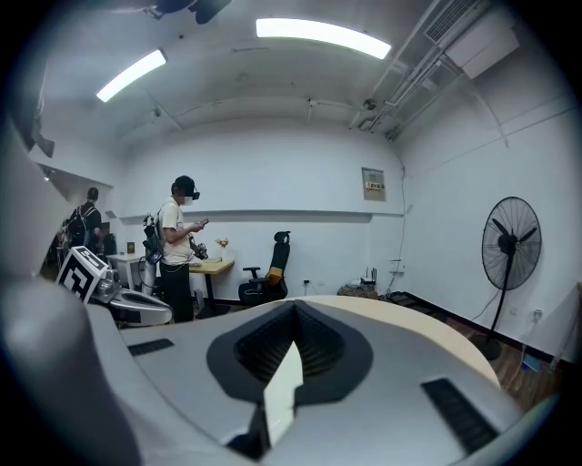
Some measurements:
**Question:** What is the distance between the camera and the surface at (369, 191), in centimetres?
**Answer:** 195.3

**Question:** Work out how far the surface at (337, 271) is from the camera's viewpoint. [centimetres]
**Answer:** 201.4

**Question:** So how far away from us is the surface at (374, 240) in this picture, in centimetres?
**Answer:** 200.6

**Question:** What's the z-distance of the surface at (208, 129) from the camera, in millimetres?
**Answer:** 1760

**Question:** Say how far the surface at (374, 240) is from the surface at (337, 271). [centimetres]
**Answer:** 76.9

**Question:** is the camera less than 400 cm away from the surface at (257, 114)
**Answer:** yes

